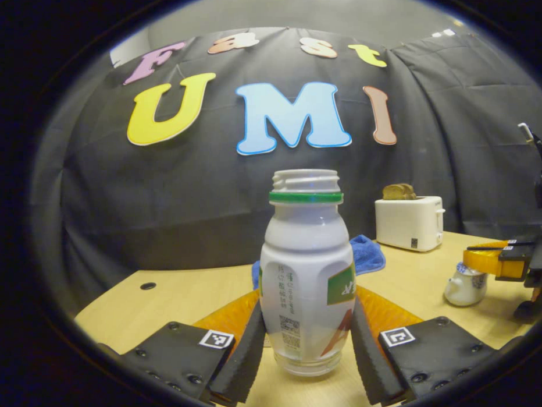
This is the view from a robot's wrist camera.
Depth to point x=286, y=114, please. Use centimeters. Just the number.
57.5

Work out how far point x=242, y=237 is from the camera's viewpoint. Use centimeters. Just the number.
58.1

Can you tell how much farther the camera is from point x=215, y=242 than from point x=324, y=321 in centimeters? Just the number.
50.0

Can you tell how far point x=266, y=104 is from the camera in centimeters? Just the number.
57.1

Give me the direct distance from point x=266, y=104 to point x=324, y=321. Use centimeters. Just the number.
67.9

